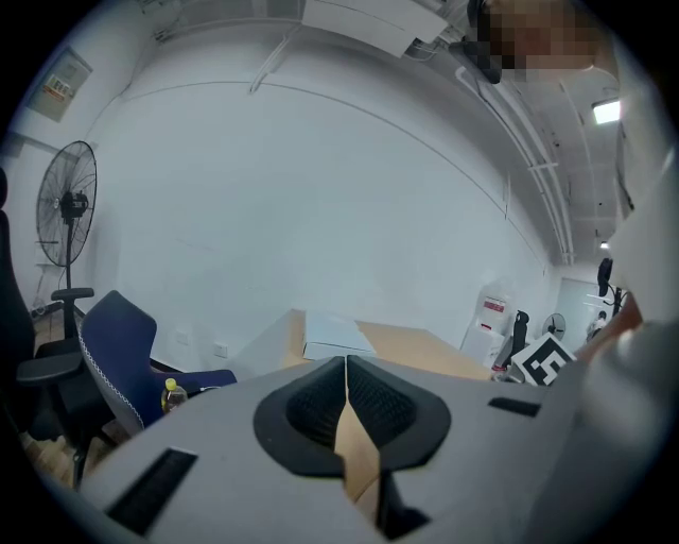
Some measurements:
Relative to the camera, is the point at <222, 262> nearer than the point at <292, 349>? -> No.
Checking: how far is the point at <223, 160> from my camera right now (centimetres)? -> 68.2
How far are the point at <280, 270> and the point at <292, 349> from each other (centimetres)? -> 46.9
